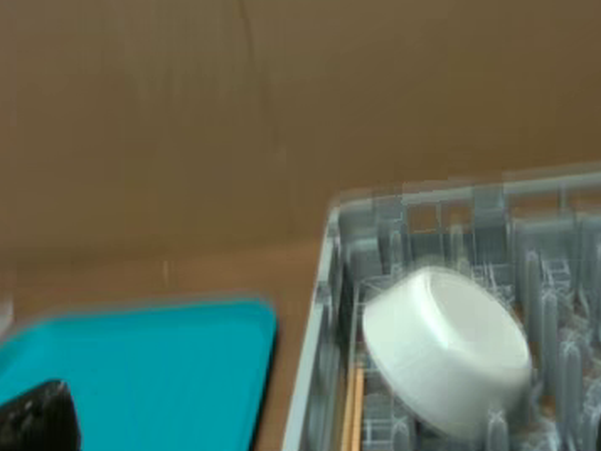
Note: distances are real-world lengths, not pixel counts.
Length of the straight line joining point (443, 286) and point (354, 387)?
12 cm
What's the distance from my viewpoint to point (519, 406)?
37 cm
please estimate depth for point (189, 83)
64 cm
